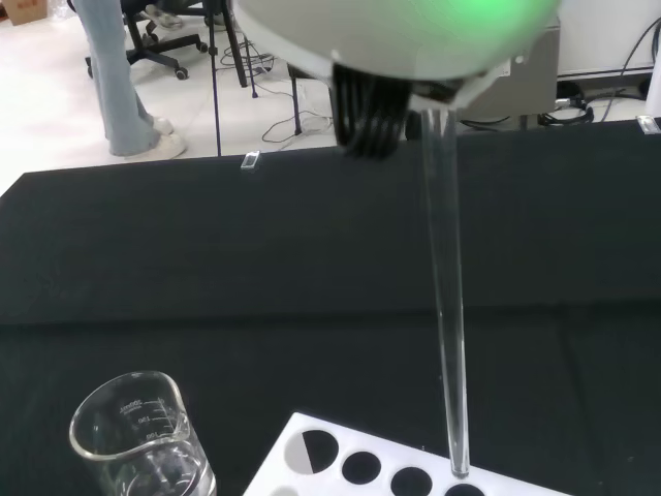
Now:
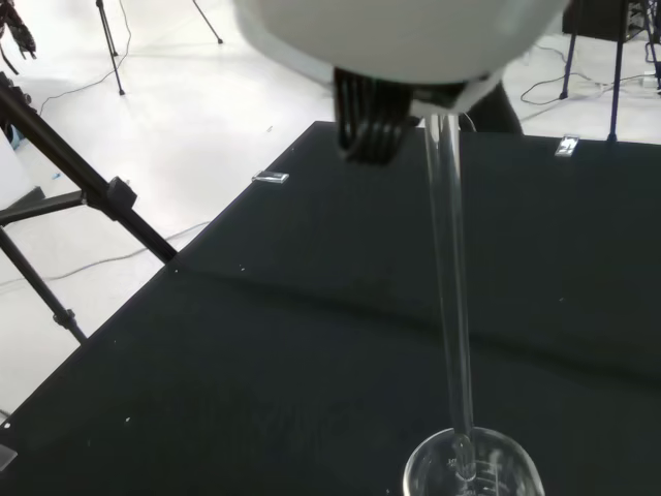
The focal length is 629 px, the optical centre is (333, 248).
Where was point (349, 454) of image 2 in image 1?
[60, 446]
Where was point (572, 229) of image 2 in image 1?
[253, 222]
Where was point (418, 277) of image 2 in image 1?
[124, 287]
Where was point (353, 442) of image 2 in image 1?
[63, 436]
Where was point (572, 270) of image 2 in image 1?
[252, 253]
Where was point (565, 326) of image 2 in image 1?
[245, 296]
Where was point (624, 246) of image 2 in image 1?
[291, 227]
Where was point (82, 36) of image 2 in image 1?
out of view
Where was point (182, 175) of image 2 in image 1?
out of view
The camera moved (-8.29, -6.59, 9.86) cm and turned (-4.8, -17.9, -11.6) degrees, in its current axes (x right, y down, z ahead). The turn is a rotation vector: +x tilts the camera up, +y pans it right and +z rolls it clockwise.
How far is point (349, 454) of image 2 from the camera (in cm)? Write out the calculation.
Same point in image 1: (60, 446)
Lens distortion: small
Without the rotation = (60, 446) rotated by (4.8, 17.9, 11.6) degrees = (249, 342)
Shift in y = 342 - 454 = -112 px
Pixels from centre = 342 - 248 = 94 px
Depth = (focal length · move down - pixels from centre · move ahead) / shift = (629 · (-6.59) - 94 · 9.86) / (-112) = (-4145.11 - 926.84) / (-112) = -5071.95 / (-112) = 45.3 cm
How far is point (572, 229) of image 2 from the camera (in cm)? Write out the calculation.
Same point in image 1: (253, 222)
Lens distortion: small
Without the rotation = (253, 222) rotated by (4.8, 17.9, 11.6) degrees = (463, 173)
Shift in x = 463 - 572 = -109 px
Pixels from centre = 463 - 333 = 130 px
Depth = (focal length · move right - pixels from centre · move ahead) / shift = (629 · (-8.29) - 130 · 9.86) / (-109) = (-5214.41 - 1281.8) / (-109) = -6496.21 / (-109) = 59.6 cm
